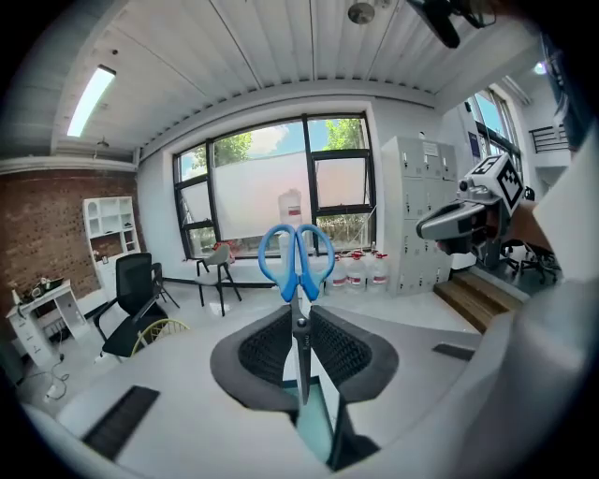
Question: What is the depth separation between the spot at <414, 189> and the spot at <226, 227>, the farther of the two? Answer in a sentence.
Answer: Relative to the spot at <414, 189>, the spot at <226, 227> is further back by 1.27 metres.

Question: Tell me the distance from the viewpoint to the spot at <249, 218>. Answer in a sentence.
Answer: The spot at <249, 218> is at a depth of 2.54 metres.

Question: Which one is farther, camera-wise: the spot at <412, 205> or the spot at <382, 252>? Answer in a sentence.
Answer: When the spot at <412, 205> and the spot at <382, 252> are compared by camera distance, the farther is the spot at <382, 252>.

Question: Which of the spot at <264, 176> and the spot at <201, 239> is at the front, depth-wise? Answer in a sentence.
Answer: Between the spot at <264, 176> and the spot at <201, 239>, the one that comes first in depth is the spot at <264, 176>.

